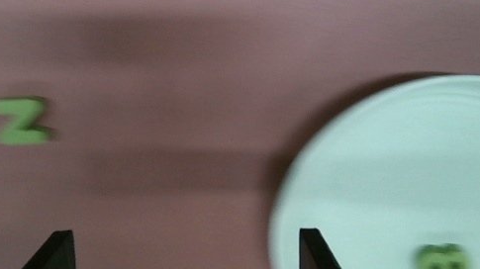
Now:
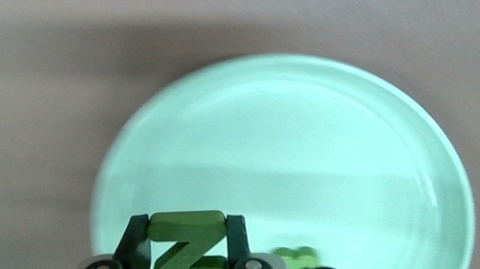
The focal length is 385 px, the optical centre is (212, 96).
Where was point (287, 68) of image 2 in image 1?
[456, 86]
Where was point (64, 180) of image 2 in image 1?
[227, 188]
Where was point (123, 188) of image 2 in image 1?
[293, 195]
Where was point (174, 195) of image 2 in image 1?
[332, 200]
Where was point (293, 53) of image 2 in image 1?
[450, 70]
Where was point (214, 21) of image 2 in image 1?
[380, 42]
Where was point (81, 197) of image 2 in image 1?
[241, 203]
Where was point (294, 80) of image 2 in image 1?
[454, 95]
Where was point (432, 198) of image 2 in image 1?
out of view
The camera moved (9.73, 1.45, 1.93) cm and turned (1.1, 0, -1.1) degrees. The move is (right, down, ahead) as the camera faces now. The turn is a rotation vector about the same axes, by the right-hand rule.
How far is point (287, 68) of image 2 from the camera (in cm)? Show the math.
Match in image 1: (456, 86)
Lens distortion: small
Corrected for the turn = (456, 86) rotated by (-1.1, 0, 1.1) degrees = (456, 98)
Disparity in x = 456 - 287 = 169 px
Pixels from centre = 456 - 212 = 244 px
Depth = (focal length * move right - pixels from centre * move ahead) / disparity = (385 * 9.73 - 244 * 1.93) / 169 = (3746.05 - 470.92) / 169 = 3275.13 / 169 = 19.4 cm
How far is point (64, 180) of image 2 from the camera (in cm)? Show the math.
Match in image 1: (227, 188)
Lens distortion: small
Corrected for the turn = (227, 188) rotated by (-1.1, 0, 1.1) degrees = (225, 196)
Disparity in x = 225 - 64 = 161 px
Pixels from centre = 225 - 212 = 13 px
Depth = (focal length * move right - pixels from centre * move ahead) / disparity = (385 * 9.73 - 13 * 1.93) / 161 = (3746.05 - 25.09) / 161 = 3720.96 / 161 = 23.1 cm
